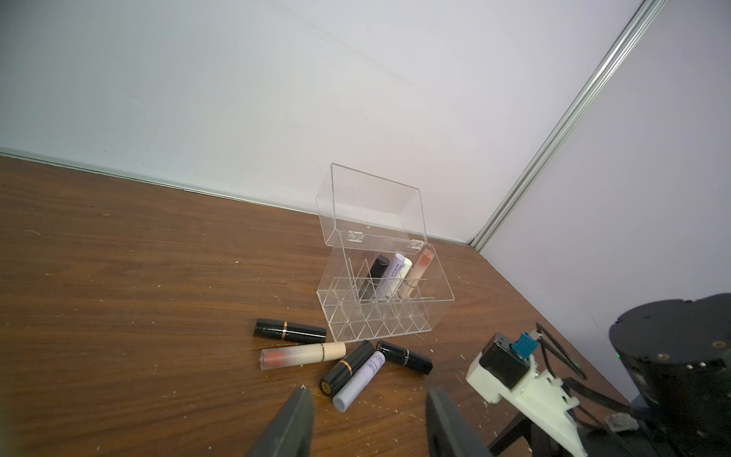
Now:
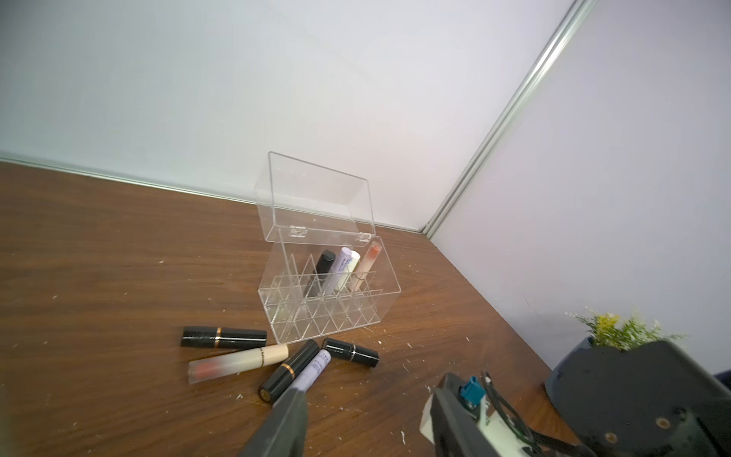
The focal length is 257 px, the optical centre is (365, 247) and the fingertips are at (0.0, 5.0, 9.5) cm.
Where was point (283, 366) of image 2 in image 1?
[341, 363]
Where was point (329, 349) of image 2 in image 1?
[384, 351]
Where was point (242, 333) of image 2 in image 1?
[305, 328]
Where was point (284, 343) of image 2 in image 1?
[342, 341]
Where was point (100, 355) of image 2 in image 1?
[192, 336]
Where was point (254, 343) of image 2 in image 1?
[316, 338]
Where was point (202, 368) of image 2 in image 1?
[272, 356]
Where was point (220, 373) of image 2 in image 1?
[286, 362]
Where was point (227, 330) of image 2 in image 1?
[292, 325]
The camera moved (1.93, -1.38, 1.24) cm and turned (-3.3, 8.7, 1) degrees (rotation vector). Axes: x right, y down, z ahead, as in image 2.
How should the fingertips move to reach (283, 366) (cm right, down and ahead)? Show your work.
Same point in image 1: (341, 363)
Lens distortion: small
Corrected for the turn = (341, 363) rotated by (3.3, -8.7, -1) degrees = (304, 349)
Parallax in x = 304 - 283 = 21 px
Pixels from centre = 304 - 365 = -61 px
Depth = (focal length · move right - pixels from centre · move ahead) / parallax = (257 · 1.93 - (-61) · 1.24) / 21 = (496.01 - (-75.64)) / 21 = 571.65 / 21 = 27.2 cm
Right of the camera ≈ -8.8 cm
Down from the camera ≈ 11.7 cm
From the fingertips = (right, down, depth) - fingertips = (-8.8, 11.7, 27.2) - (0.0, 5.0, 9.5) = (-8.8, 6.7, 17.7) cm
Between the fingers? no
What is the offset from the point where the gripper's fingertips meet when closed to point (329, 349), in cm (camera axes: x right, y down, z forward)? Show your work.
Same point in image 1: (384, 351)
Lens distortion: small, but non-square pixels can throw off triangulation
Estimated depth ≈ 32.1 cm
Right of the camera ≈ -4.5 cm
Down from the camera ≈ 11.8 cm
From the fingertips = (right, down, depth) - fingertips = (-4.5, 11.8, 32.1) - (0.0, 5.0, 9.5) = (-4.5, 6.8, 22.6) cm
Between the fingers? no
